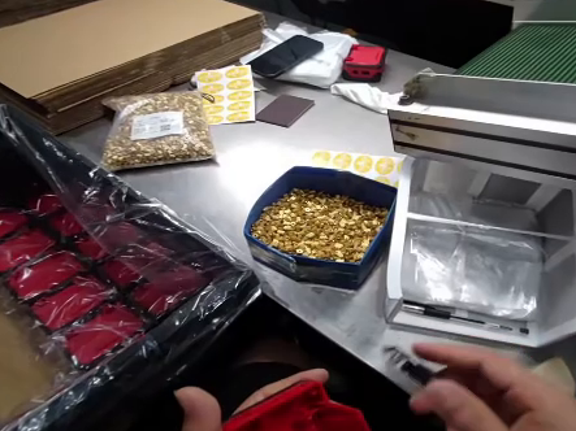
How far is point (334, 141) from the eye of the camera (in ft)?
2.163

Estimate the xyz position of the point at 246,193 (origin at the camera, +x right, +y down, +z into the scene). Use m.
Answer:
(-0.057, -0.043, 0.600)

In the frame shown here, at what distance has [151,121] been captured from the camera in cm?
67.6

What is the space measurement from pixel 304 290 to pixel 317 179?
0.610 feet

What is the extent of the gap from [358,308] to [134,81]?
63.9 cm

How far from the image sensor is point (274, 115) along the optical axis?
725 millimetres

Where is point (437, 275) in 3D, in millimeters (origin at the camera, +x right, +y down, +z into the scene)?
(178, 94, 462)

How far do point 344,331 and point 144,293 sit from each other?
301mm

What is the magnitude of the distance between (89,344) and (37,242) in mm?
244

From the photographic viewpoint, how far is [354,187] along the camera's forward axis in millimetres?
528

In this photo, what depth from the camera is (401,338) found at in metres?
0.437

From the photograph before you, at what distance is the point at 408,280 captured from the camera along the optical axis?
0.461 meters

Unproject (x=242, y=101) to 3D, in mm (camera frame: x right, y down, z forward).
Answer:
(-79, -279, 738)

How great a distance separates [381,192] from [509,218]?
0.175 metres

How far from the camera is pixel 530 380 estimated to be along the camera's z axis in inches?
8.40

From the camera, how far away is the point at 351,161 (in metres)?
0.624

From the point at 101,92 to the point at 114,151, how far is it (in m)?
0.178

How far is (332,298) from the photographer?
488 mm
